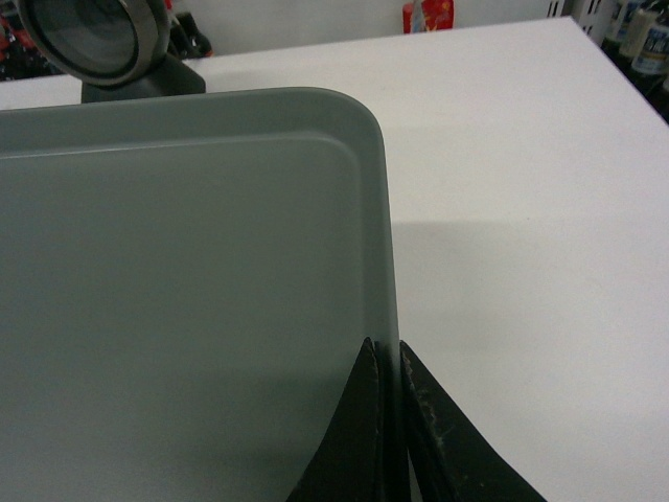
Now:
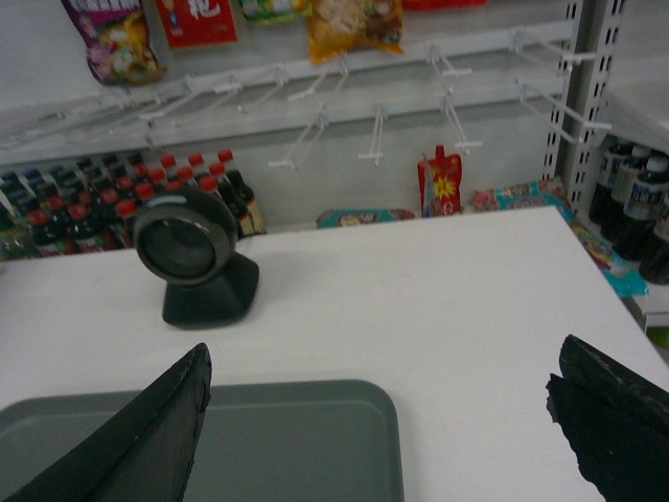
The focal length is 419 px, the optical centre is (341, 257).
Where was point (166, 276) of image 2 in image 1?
[75, 73]
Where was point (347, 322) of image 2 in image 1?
hidden
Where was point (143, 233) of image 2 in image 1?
[30, 1]
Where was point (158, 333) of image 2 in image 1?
hidden
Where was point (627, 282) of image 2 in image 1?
hidden
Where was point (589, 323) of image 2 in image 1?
[607, 129]
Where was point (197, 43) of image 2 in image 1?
out of view
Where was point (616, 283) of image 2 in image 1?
hidden
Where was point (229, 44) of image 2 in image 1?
out of view
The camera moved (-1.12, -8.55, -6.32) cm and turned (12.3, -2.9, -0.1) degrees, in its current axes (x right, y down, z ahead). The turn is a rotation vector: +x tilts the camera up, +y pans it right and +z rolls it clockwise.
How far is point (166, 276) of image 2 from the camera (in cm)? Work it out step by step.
Same point in image 1: (75, 73)
Lens distortion: small
Corrected for the turn = (75, 73) rotated by (-12.3, 2.9, 0.1) degrees = (120, 176)
Disparity in y = 176 - 276 = -100 px
Pixels from centre = 176 - 257 = -81 px
Depth = (focal length * move down - pixels from centre * move ahead) / disparity = (419 * (-8.55) - (-81) * (-6.32)) / (-100) = (-3582.45 - 511.92) / (-100) = -4094.37 / (-100) = 40.9 cm
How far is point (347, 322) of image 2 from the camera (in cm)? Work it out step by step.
Same point in image 1: hidden, so can't triangulate
Estimated depth ≈ 40.5 cm
